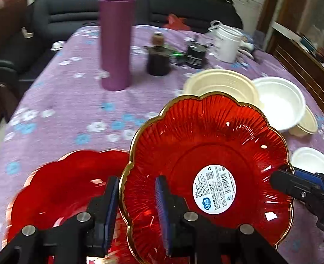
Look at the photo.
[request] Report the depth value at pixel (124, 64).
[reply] 32.3 cm.
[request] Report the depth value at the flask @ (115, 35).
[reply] 27.6 cm.
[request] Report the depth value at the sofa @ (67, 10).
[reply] 108.2 cm.
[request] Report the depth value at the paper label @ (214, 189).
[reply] 15.0 cm.
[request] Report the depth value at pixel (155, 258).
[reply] 9.9 cm.
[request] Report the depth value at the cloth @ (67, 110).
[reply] 29.2 cm.
